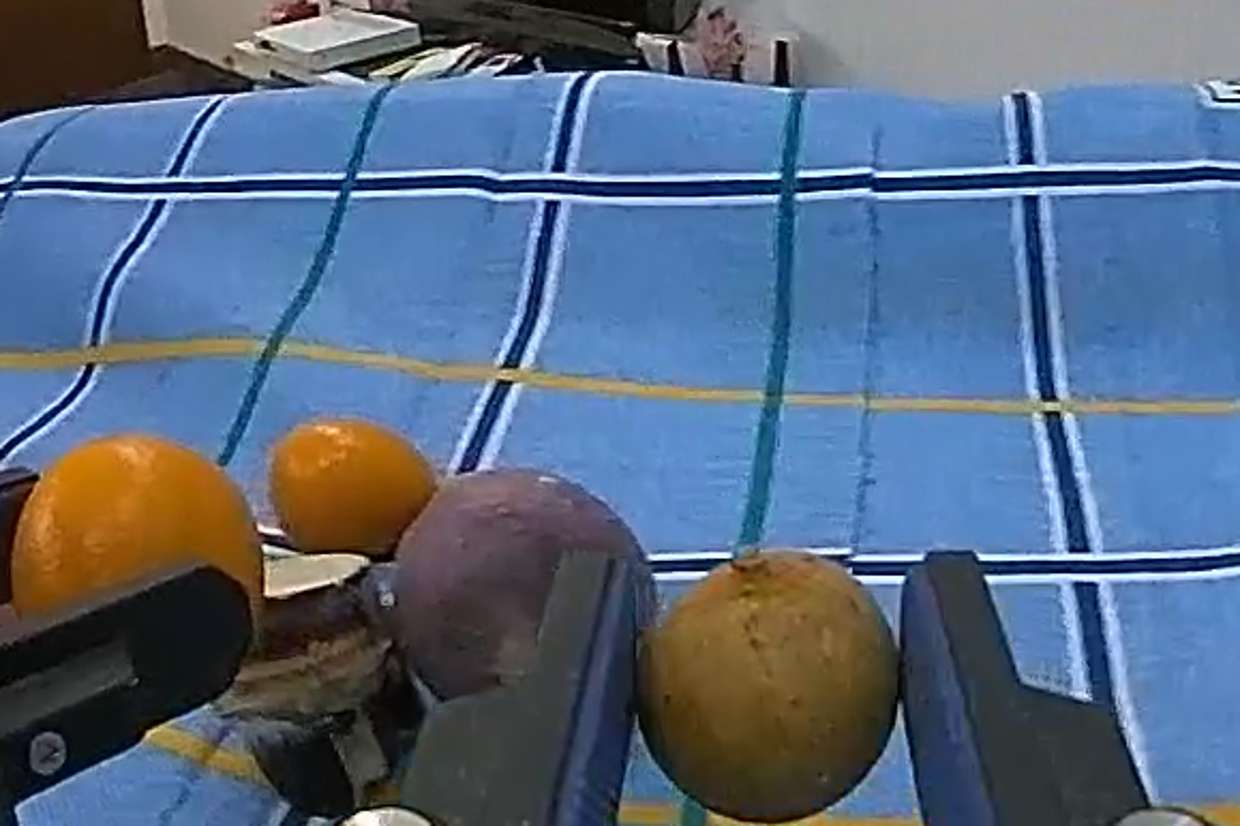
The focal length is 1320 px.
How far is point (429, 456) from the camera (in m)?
0.34
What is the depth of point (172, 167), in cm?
46.5
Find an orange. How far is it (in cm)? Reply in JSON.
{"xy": [116, 512], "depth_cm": 15.7}
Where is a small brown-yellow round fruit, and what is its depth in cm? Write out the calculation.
Pixel: (769, 666)
Endpoints: (676, 783), (866, 594)
Size in pixels = √((866 − 676)² + (783 − 594)²) = 268 px
Actual size ≈ 2.5 cm
Distance from the camera = focal length × actual size ÷ size in pixels = 1320 × 2.5 ÷ 268 = 12.3 cm
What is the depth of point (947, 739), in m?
0.09
